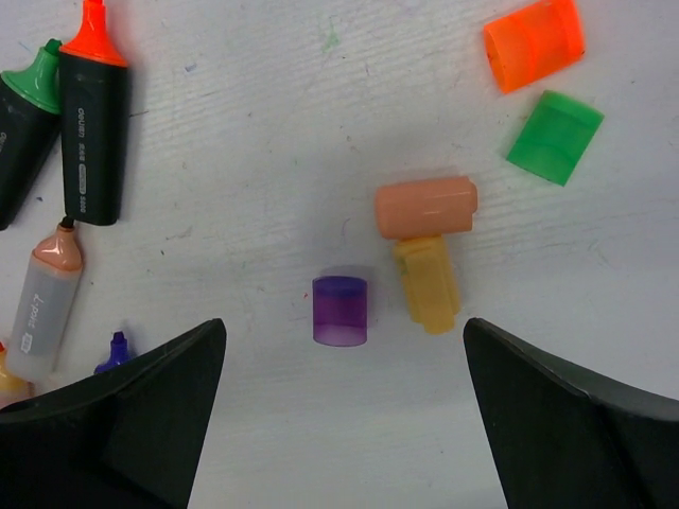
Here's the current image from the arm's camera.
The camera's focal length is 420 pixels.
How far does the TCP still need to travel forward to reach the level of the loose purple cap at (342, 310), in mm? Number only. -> 25
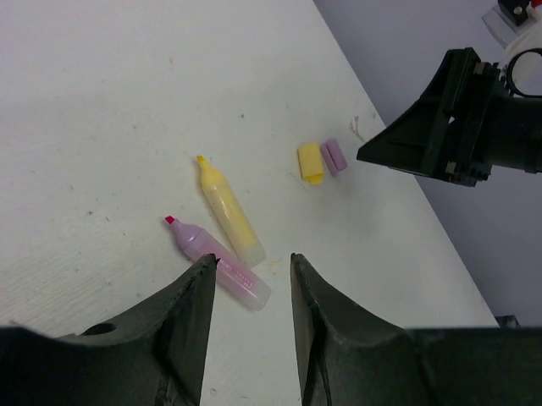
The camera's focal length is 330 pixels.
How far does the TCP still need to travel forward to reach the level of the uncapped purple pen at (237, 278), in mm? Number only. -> 46
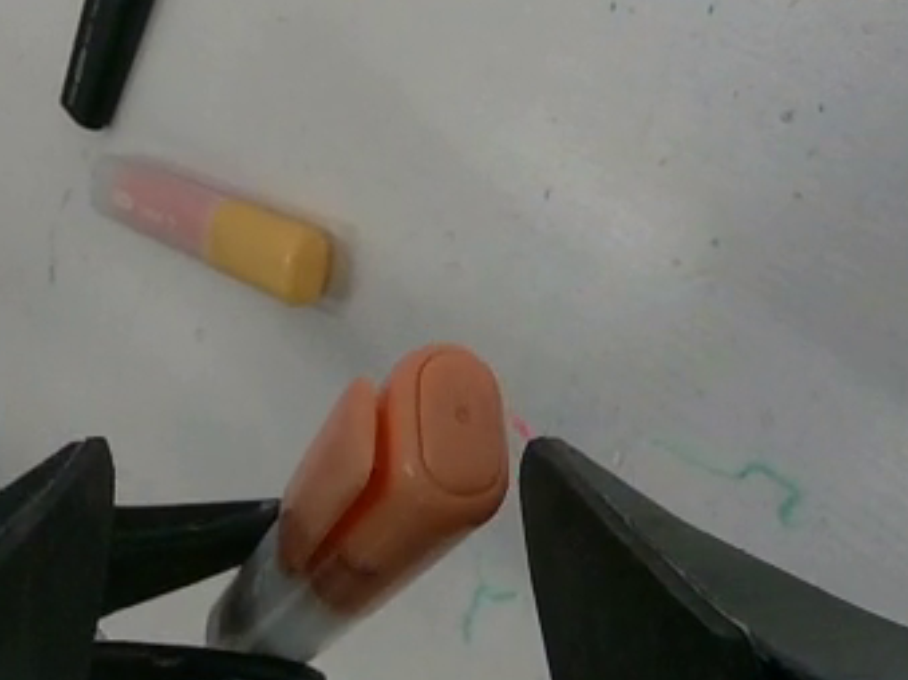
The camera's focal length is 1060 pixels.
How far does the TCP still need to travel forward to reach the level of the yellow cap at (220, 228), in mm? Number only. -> 139
